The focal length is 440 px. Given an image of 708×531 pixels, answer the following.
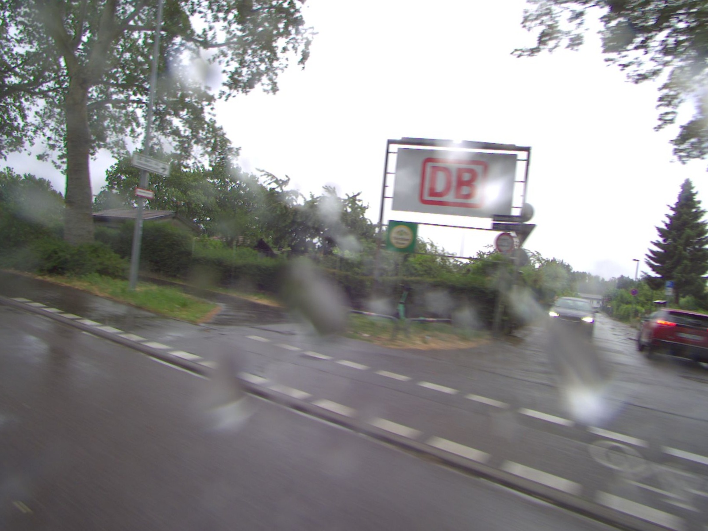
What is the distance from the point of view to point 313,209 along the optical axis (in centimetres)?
2895

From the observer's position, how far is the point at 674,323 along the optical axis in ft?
40.3

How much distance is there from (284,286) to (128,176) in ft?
35.2

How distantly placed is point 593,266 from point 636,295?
2682cm

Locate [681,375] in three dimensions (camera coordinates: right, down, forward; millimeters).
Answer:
(7354, 2376, 9745)

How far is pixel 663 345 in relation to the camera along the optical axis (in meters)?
12.3

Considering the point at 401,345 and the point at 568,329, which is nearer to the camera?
the point at 401,345

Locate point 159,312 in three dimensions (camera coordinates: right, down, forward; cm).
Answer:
(-449, 105, 1008)

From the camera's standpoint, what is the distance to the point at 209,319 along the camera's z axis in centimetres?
893

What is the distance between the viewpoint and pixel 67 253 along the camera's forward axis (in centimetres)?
1370

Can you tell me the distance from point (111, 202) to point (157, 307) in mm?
56564

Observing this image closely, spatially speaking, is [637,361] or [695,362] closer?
[637,361]

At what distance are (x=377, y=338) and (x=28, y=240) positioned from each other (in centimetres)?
1410

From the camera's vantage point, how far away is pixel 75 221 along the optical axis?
14.6 meters

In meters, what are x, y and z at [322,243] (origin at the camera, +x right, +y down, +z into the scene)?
(-2.24, -1.50, 30.99)

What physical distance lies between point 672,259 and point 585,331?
1762 centimetres

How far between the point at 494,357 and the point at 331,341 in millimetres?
3197

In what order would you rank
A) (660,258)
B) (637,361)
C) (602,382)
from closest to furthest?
(602,382), (637,361), (660,258)

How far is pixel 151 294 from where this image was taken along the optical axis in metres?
11.0

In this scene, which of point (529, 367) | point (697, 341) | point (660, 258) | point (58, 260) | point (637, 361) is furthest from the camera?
point (660, 258)

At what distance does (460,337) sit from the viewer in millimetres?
10529

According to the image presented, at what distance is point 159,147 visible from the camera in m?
22.0

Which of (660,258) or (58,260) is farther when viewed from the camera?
(660,258)
